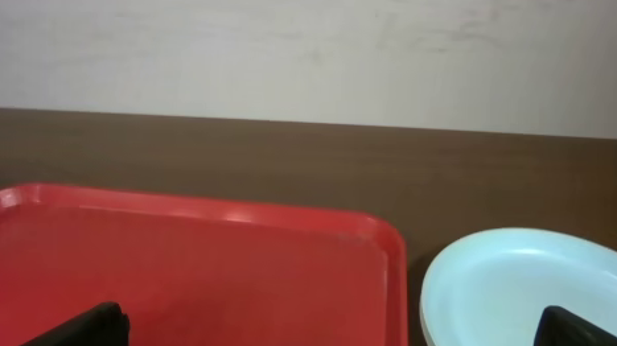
1. How far in front of the tool tip does the red tray at pixel (258, 288) sit along the approach axis, ignoring sideways offset? Tell me briefly.
Looks like 193 millimeters.
2. Which way is the red tray at pixel (258, 288), left or right of the gripper jaws? Tell me briefly.
Left for the red tray at pixel (258, 288).
